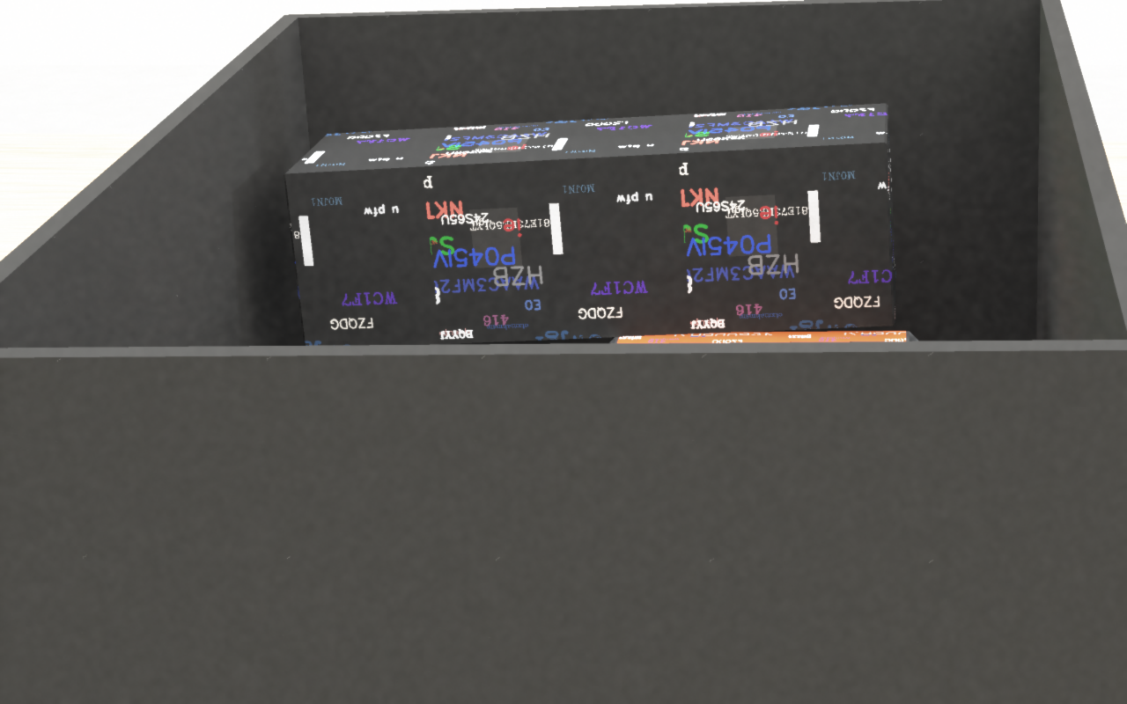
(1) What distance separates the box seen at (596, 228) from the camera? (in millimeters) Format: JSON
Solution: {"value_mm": 841}
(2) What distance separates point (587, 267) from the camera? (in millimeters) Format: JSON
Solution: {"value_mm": 846}
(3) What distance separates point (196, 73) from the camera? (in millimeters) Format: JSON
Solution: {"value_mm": 5509}
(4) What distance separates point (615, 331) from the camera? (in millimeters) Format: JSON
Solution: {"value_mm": 851}
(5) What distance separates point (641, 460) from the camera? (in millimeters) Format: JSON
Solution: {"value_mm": 566}
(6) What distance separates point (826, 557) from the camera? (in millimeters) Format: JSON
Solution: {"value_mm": 568}
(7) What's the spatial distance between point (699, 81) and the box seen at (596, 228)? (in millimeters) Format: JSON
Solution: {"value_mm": 120}
